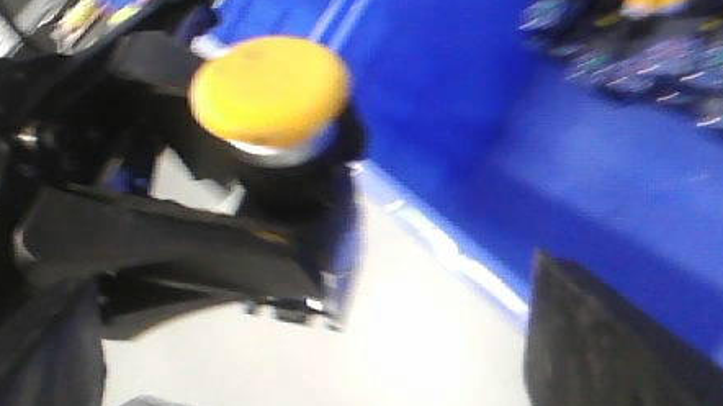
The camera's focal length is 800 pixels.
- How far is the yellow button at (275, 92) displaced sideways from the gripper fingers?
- left by 9 mm
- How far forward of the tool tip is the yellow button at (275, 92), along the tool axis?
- 80 mm
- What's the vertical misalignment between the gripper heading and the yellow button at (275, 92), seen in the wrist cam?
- up by 8 mm
